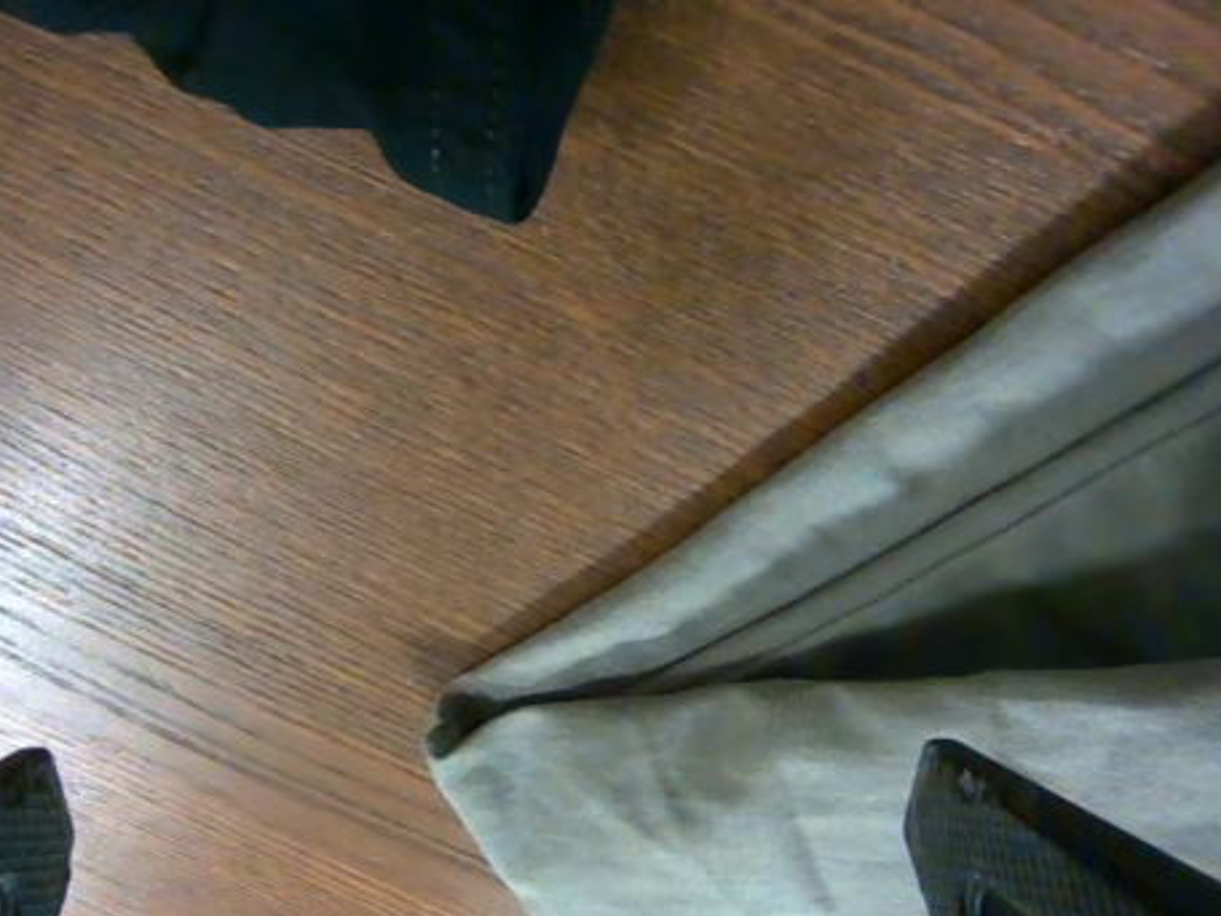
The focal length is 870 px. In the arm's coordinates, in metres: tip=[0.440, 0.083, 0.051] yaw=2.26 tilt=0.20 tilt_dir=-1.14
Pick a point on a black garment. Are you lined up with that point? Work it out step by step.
Black garment: at (453, 76)
Going straight down, the gripper lands at: (557, 548)
Gap right in the picture ≈ -0.011 m
Gap up in the picture ≈ 0.072 m
Picture right, in the arm's axes = (cos(yaw), sin(yaw)) = (cos(2.26), sin(2.26)) = (-0.636, 0.772)
Picture up, in the arm's axes = (-sin(yaw), cos(yaw)) = (-0.772, -0.636)
Move = gap right * picture right + gap up * picture up = -0.011 * (-0.636, 0.772) + 0.072 * (-0.772, -0.636) = (-0.049, -0.054) m
Target = tip + move = (0.440, 0.083) + (-0.049, -0.054) = (0.391, 0.029) m
Length of the move = sqrt((-0.049)^2 + (-0.054)^2) = 0.073 m
Lined up (within 0.02 m)? 0.073 >= 0.02, so no
